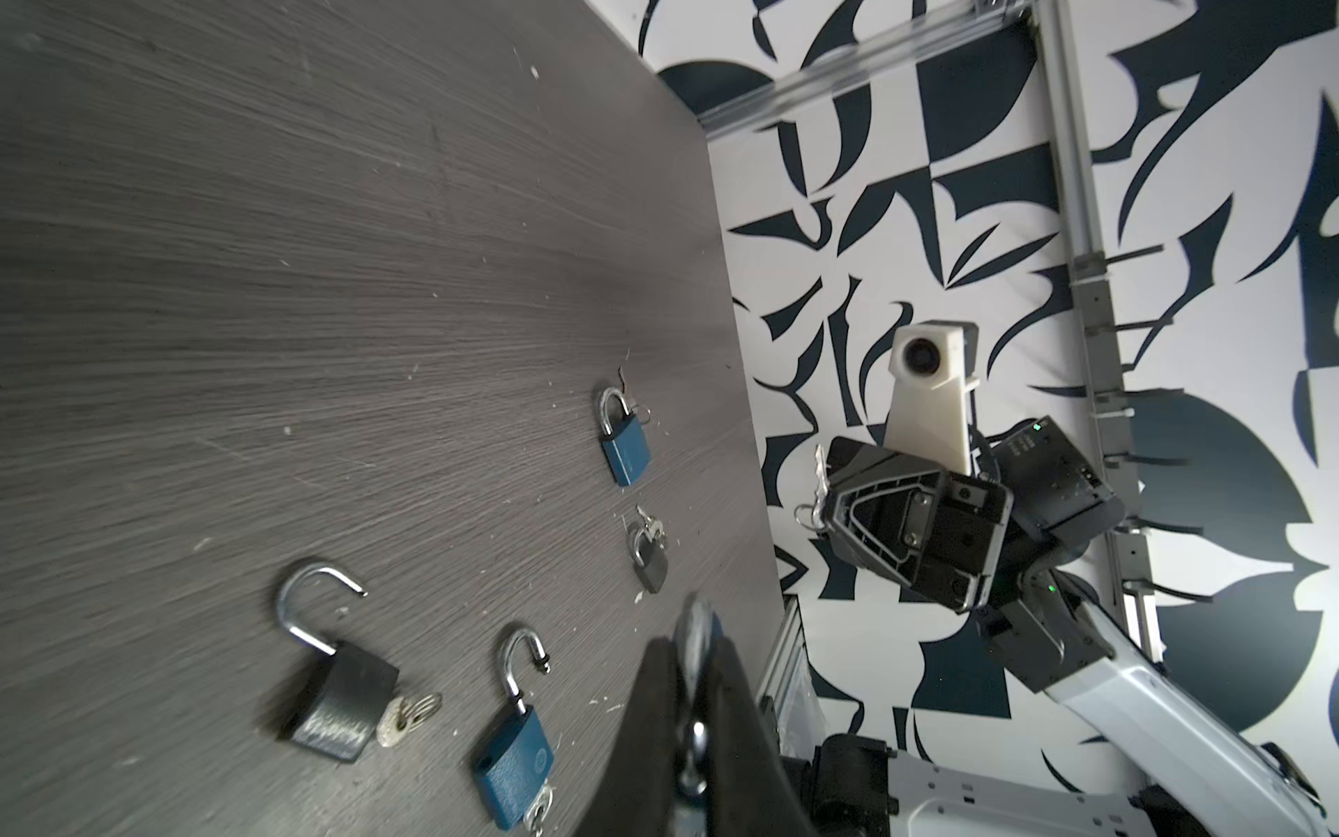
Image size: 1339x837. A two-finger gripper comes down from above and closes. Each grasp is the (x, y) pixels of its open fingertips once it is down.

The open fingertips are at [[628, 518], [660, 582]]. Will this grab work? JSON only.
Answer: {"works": true}

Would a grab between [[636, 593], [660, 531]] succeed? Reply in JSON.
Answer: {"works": true}

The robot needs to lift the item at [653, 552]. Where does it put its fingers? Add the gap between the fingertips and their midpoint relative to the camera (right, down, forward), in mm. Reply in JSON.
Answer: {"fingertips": [[629, 601], [662, 519]], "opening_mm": 80, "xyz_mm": [-33, 123, 394]}

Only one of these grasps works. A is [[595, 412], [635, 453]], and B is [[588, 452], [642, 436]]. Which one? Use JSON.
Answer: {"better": "B", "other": "finger_hits_object"}

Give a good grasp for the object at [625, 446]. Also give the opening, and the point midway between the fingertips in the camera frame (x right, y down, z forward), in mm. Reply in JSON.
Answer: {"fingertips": [[605, 379], [622, 496]], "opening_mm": 88, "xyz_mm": [-57, 28, 373]}

